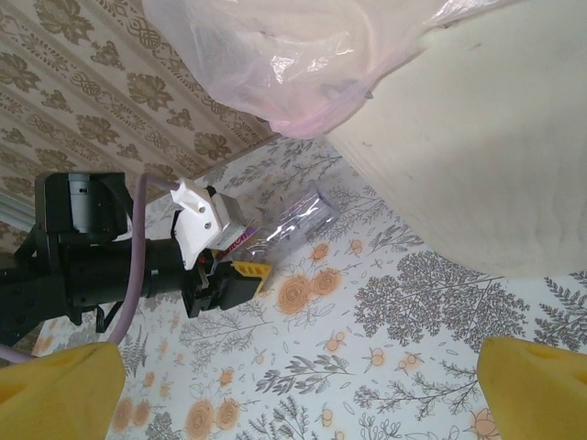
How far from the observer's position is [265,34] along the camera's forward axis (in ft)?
0.395

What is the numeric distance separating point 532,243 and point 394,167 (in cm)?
11.6

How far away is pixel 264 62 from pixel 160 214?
59.5cm

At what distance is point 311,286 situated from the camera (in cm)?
39.3

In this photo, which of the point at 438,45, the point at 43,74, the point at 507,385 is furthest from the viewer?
the point at 43,74

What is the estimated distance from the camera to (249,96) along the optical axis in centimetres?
15.5

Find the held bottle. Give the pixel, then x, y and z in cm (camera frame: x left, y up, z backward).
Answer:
(295,224), at (0.1, -0.6, -44.8)

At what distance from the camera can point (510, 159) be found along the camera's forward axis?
0.151m

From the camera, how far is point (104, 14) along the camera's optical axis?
0.451 metres

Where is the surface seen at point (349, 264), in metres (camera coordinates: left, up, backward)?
(-0.057, -0.047, -0.378)

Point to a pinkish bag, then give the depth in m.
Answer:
(303, 64), 0.124 m

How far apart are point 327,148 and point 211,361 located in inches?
12.13

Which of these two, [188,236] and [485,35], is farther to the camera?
[188,236]

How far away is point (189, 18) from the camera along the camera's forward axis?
0.139 meters

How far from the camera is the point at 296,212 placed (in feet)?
1.482

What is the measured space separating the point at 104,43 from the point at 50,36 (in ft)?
0.225

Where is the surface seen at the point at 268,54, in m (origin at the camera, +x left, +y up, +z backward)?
(0.010, 0.059, -0.128)

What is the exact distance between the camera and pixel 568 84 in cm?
11.5

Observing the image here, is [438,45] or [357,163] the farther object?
[357,163]
